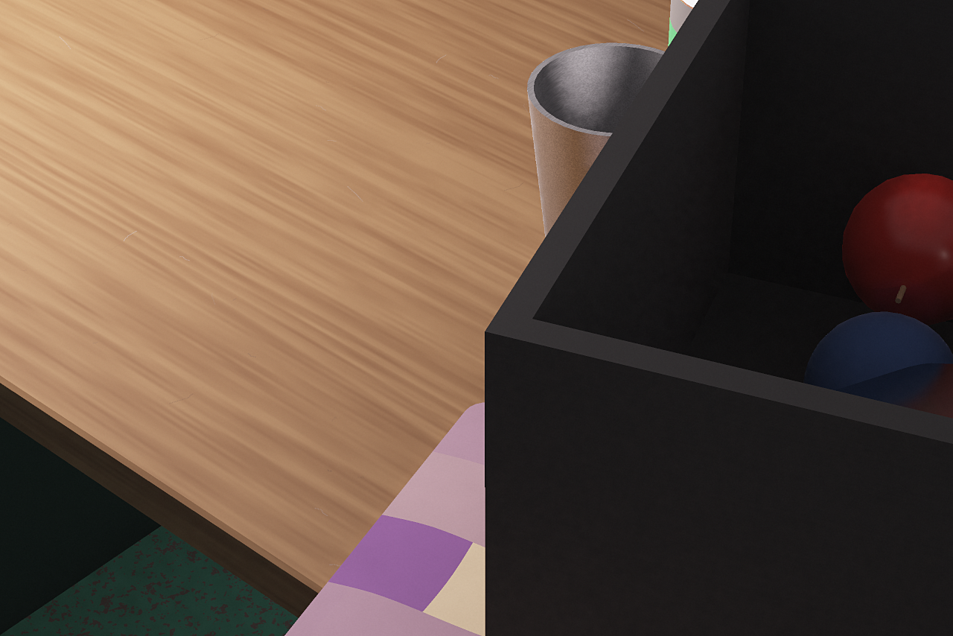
Question: depth from camera for point [652, 485]
Answer: 0.780 meters

Question: Taking 1 meter as the threshold, is point [867, 605] beyond it from the camera? Yes or no?
Answer: no

Question: am i right that point [642, 150] is further from camera than point [737, 301]
Yes or no?
Answer: no

Question: Along the viewing direction, how far away is point [807, 44]?
Answer: 0.990 meters

